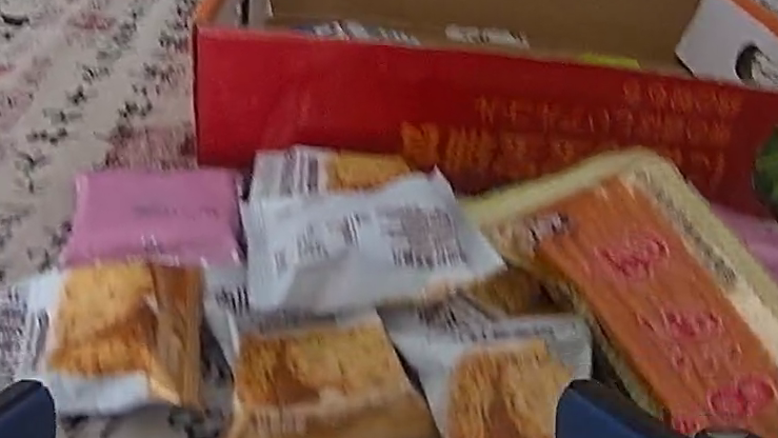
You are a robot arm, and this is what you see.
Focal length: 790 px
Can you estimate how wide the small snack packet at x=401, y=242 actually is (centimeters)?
~3.7 cm
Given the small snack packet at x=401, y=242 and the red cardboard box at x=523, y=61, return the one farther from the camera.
the red cardboard box
